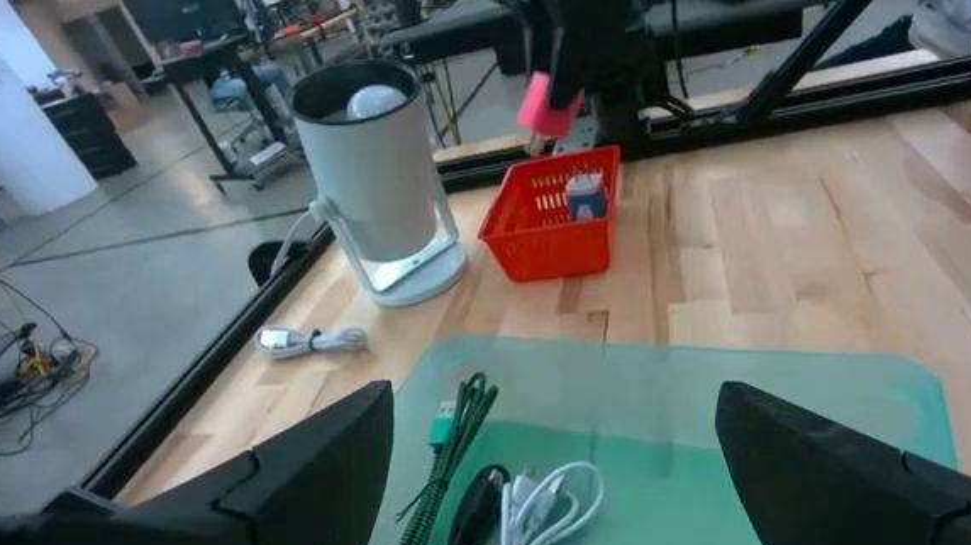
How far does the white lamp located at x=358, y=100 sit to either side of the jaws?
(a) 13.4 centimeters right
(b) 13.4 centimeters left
(b)

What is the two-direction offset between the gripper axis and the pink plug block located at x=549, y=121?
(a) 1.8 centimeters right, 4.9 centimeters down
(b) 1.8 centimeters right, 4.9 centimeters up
(b)

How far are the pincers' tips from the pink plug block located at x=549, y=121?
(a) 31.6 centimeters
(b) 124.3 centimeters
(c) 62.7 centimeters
(a)

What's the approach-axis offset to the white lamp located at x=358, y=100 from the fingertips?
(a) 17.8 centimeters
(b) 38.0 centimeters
(b)

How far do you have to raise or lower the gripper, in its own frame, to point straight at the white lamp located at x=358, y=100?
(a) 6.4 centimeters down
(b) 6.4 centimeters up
(b)

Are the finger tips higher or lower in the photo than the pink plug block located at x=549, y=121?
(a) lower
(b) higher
(a)

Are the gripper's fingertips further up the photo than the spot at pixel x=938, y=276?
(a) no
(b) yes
(a)

